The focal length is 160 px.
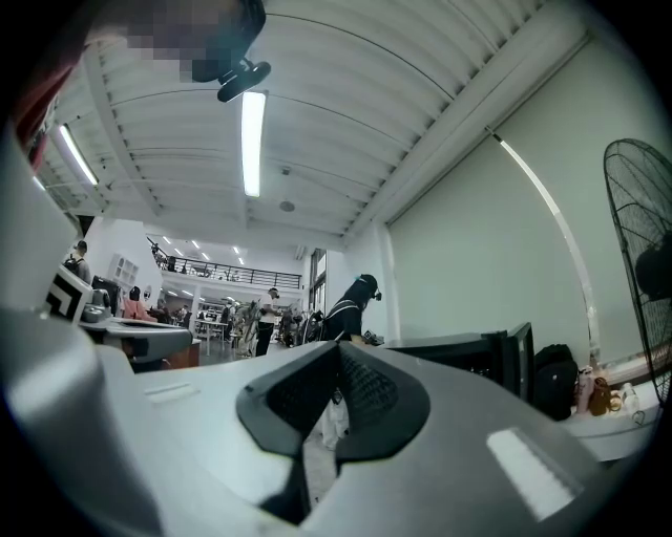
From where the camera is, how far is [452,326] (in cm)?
119.1

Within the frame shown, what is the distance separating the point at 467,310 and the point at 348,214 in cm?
214.0

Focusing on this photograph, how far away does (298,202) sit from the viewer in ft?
7.487

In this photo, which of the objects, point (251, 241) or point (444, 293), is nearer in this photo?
point (444, 293)

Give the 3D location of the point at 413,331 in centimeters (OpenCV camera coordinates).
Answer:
(81.4, 75.2, 156.6)

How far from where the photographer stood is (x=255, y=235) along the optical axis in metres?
2.594

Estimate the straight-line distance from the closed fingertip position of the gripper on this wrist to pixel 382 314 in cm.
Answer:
188.2

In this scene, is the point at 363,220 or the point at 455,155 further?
the point at 363,220

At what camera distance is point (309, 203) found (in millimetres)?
2311

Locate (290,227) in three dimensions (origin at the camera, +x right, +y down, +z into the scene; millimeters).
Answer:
(-887, -668, 2798)

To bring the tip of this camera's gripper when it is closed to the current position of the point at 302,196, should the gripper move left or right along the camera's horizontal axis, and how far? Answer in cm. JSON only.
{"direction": "left", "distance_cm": 51.0}

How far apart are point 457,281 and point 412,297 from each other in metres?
0.559

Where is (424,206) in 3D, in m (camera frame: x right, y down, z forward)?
(1.004, -0.672, 1.666)

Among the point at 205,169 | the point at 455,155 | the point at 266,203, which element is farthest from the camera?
the point at 266,203

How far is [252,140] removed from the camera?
1.064 meters

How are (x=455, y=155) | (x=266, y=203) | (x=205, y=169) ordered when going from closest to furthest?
(x=455, y=155)
(x=205, y=169)
(x=266, y=203)

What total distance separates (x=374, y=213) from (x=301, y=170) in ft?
3.803

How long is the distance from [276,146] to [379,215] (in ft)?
5.180

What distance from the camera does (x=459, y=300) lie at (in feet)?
3.870

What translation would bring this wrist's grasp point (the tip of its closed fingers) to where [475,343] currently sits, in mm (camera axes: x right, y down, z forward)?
(375, 164, 216)

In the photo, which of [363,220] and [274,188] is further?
[363,220]

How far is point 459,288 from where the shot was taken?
3.917ft

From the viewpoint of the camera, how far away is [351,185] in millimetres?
2016

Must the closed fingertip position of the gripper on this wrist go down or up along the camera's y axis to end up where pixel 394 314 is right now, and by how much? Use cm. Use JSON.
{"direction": "down", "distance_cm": 55.2}

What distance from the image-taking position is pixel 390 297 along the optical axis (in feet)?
6.100

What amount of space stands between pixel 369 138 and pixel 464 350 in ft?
6.262

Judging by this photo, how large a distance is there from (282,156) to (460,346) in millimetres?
2145
